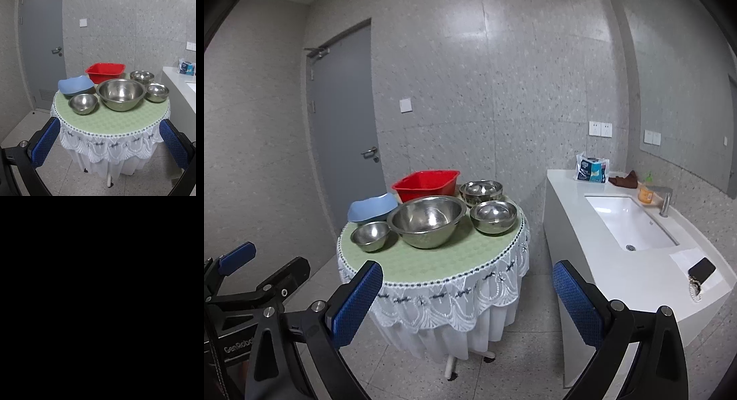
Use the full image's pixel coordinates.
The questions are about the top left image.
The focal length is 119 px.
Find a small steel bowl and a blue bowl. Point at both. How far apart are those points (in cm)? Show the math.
Small steel bowl: pixel (83, 103), depth ≈ 48.1 cm
Blue bowl: pixel (75, 85), depth ≈ 61.8 cm
Difference across the image ≈ 10.4 cm
Depth difference = 61.8 - 48.1 = 13.7 cm
Straight-line distance = sqrt(difference across the image^2 + depth difference^2) = sqrt(10.4^2 + 13.7^2) = 17.2 cm
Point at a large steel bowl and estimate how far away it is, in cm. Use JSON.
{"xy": [121, 93], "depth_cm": 56.4}
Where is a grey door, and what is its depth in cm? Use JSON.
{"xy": [42, 43], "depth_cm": 139.1}
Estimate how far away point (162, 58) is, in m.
1.190
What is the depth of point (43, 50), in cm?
143.1
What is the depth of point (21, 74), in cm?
161.0
